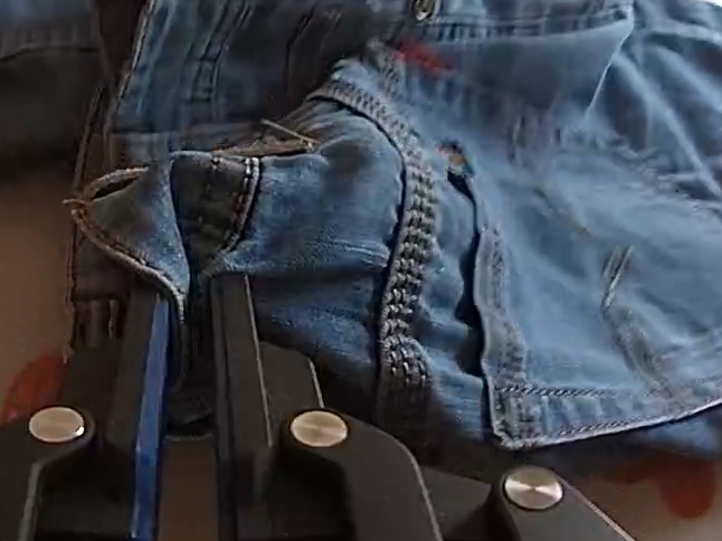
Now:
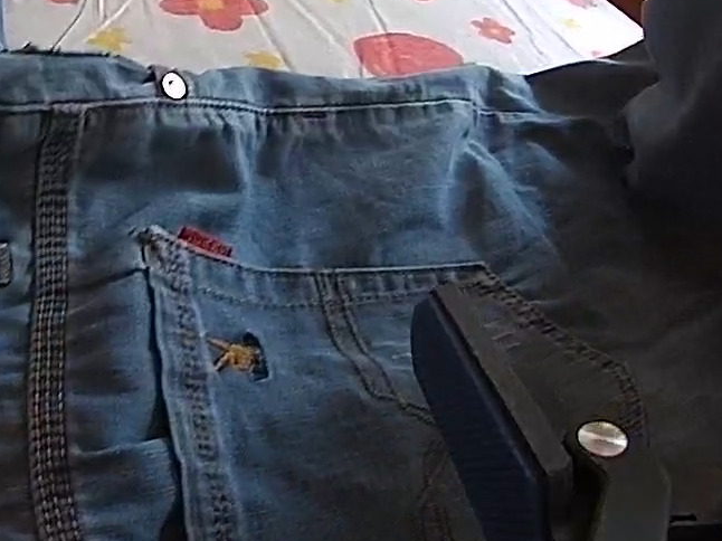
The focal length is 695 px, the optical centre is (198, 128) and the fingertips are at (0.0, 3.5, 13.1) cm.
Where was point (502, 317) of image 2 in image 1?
[644, 181]
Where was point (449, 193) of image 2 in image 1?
[603, 81]
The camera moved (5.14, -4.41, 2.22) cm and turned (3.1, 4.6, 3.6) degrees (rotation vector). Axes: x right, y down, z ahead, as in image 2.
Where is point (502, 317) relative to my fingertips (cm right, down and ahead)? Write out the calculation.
Match in image 1: (644, 181)
Lens distortion: too large to triangulate
Depth ≈ 22.1 cm
Right of the camera ≈ 10.7 cm
Down from the camera ≈ 6.6 cm
From the fingertips = (right, down, depth) - fingertips = (10.7, 6.6, 22.1) - (0.0, 3.5, 13.1) = (10.7, 3.1, 9.0) cm
Between the fingers? no
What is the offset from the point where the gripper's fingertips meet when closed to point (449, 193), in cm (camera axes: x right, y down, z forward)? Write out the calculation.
Match in image 1: (603, 81)
Lens distortion: too large to triangulate
Depth ≈ 26.3 cm
Right of the camera ≈ 10.0 cm
Down from the camera ≈ 2.6 cm
From the fingertips = (right, down, depth) - fingertips = (10.0, 2.6, 26.3) - (0.0, 3.5, 13.1) = (10.0, -0.9, 13.2) cm
Between the fingers? no
